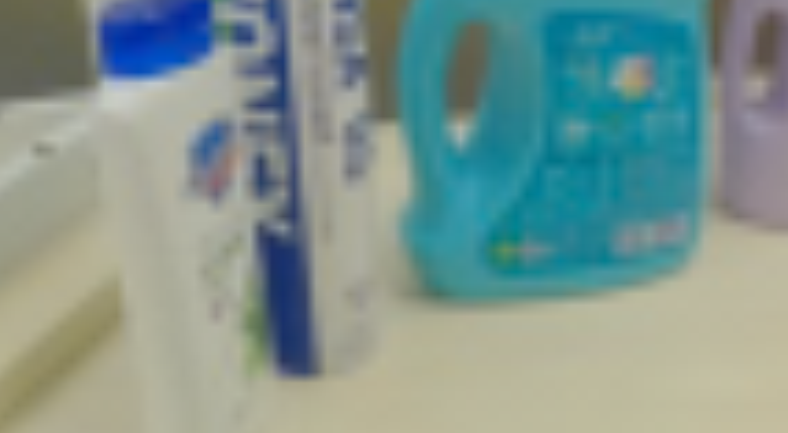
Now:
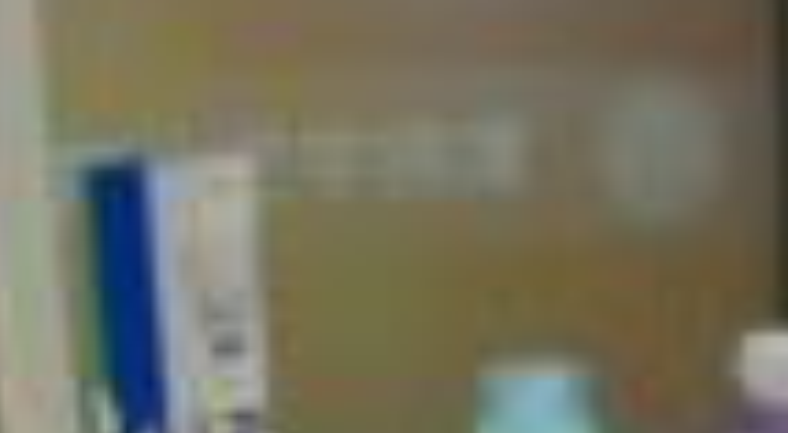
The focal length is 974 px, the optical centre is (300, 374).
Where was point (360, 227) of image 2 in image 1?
out of view
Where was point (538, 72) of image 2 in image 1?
out of view
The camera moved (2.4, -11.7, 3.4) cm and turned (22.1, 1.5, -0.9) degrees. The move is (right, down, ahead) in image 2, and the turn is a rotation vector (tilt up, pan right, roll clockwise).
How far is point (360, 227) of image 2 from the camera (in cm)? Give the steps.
Match in image 1: out of view, so can't triangulate
Depth ~ 79.2 cm
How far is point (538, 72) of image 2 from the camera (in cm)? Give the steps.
Match in image 1: out of view, so can't triangulate
Depth ~ 77.3 cm
